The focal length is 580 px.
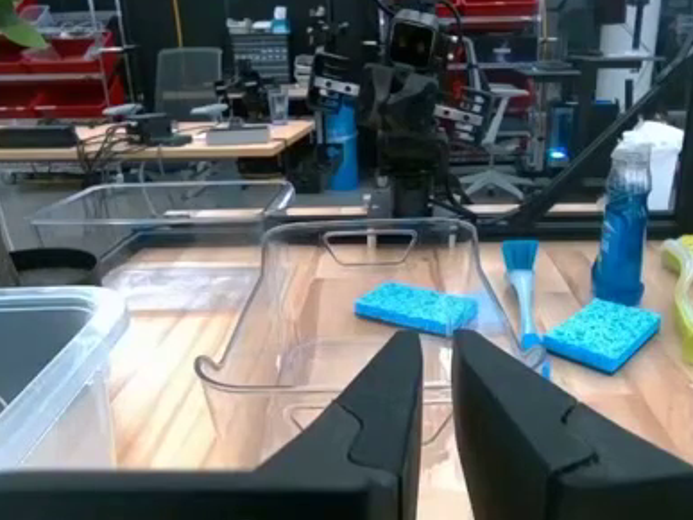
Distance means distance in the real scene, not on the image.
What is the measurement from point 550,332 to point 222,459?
0.919 ft

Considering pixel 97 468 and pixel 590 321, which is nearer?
pixel 97 468

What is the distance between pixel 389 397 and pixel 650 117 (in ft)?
2.394

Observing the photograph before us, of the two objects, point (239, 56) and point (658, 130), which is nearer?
point (658, 130)

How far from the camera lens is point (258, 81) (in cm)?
245.0

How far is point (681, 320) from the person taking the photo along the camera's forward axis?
19.02 inches

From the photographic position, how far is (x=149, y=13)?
4.673 meters

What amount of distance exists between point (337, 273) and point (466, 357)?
579mm

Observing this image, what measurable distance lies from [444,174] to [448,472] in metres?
0.455

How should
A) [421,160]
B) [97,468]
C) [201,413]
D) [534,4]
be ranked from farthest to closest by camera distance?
[534,4], [421,160], [201,413], [97,468]

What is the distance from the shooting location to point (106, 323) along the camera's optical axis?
22.7 centimetres

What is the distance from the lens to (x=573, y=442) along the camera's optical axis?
2.46 inches

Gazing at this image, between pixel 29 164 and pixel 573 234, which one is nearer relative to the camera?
pixel 573 234

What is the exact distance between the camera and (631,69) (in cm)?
367.9

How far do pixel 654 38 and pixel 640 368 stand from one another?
171.14 inches

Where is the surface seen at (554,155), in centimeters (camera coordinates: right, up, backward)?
(151.2, 76.1, -411.4)

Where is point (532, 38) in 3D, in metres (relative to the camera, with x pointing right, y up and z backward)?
(1.375, 1.630, -4.175)

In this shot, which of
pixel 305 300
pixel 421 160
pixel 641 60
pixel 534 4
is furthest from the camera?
pixel 534 4

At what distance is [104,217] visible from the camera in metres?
0.732

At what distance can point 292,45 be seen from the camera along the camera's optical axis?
4671 mm

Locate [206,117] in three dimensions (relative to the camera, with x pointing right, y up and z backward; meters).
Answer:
(-0.737, 0.757, -3.137)

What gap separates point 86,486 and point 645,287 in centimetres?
63.9

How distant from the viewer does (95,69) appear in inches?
176.10
